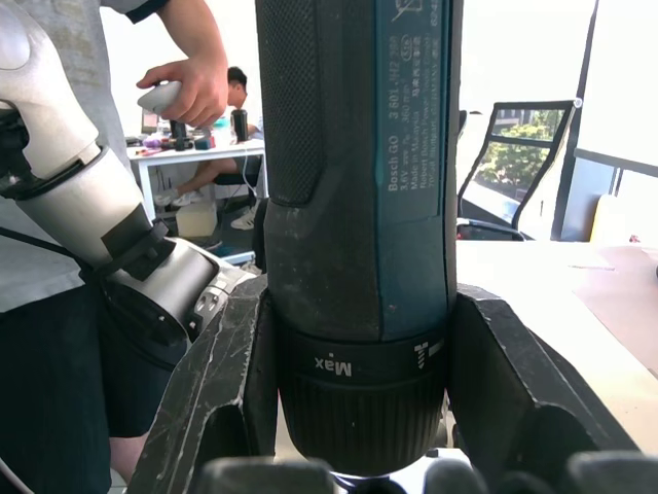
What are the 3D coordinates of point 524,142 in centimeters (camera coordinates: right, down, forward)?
(64.7, -33.7, 136.4)

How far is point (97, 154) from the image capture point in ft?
0.795

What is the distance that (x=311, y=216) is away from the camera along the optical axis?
2.68 inches

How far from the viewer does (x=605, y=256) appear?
61.0 cm

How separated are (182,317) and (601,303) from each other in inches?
18.47

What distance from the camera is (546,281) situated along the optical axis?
0.532 m

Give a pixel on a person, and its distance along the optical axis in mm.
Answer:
(186,71), 525 mm

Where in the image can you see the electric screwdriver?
[355,205]

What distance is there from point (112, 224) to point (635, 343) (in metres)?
0.476

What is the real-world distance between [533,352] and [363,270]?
30 mm

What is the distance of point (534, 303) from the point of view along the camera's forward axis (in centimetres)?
47.5

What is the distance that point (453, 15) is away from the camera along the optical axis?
2.47 inches

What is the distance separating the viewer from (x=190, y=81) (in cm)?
52.4

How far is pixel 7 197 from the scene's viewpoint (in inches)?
8.74

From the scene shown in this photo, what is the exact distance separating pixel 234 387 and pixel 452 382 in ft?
0.155

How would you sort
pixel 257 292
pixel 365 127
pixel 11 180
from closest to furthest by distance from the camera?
pixel 365 127, pixel 257 292, pixel 11 180

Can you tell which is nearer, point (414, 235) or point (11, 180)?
point (414, 235)

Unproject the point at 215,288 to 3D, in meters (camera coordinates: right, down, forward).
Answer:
(-0.079, 0.031, 0.269)

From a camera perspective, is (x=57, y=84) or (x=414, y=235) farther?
(x=57, y=84)
